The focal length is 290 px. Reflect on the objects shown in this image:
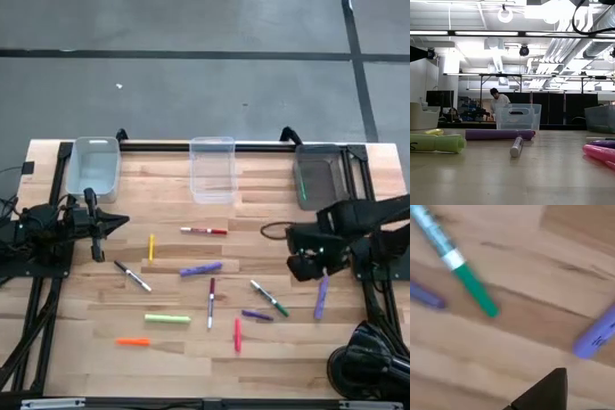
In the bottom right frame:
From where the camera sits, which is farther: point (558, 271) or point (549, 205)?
point (558, 271)

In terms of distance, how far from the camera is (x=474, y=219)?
0.709 feet

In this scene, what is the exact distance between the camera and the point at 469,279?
0.235 m

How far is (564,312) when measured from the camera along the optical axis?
0.238 metres

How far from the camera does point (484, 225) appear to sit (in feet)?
0.708

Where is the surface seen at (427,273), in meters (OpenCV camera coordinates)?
(-0.064, -0.026, 0.252)

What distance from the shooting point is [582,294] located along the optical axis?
8.82 inches

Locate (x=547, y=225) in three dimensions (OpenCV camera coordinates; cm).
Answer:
(2.5, -5.6, 20.3)

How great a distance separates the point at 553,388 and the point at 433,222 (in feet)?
0.555

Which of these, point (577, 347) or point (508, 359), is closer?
point (577, 347)

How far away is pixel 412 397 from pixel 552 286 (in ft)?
0.732

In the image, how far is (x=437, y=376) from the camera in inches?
12.74

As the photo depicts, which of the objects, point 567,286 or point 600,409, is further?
point 600,409

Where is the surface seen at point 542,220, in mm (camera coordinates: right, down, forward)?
(21, -59, 202)

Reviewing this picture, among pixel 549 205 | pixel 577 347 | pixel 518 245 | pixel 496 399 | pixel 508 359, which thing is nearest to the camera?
pixel 549 205

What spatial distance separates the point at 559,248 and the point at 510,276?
0.151ft

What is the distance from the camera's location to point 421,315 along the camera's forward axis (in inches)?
11.03

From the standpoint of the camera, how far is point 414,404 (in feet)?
1.183

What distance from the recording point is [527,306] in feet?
0.801

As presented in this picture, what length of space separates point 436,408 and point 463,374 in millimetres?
76

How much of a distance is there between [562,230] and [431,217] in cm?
8.9

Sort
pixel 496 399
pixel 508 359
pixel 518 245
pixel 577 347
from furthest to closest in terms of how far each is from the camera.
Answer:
pixel 496 399
pixel 508 359
pixel 577 347
pixel 518 245

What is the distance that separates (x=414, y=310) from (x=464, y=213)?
105mm
